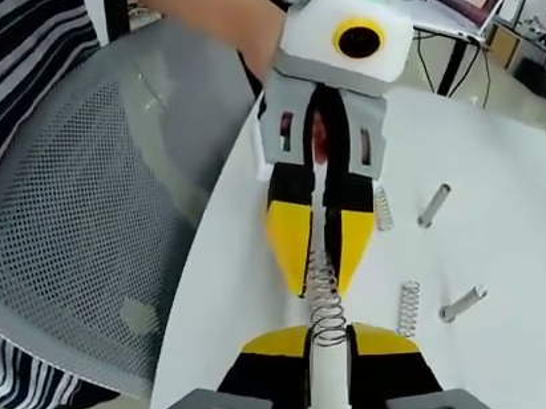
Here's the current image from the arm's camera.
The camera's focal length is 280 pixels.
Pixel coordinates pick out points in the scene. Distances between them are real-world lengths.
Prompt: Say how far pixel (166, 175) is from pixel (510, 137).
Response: Approx. 61.5 centimetres.

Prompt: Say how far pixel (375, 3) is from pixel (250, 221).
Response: Approx. 22.0 centimetres.

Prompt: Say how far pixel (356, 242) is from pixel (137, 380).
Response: Approx. 19.9 centimetres.

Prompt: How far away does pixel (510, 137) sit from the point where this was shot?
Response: Approx. 41.1 centimetres.

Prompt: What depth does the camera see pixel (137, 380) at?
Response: Approx. 17.3 centimetres.

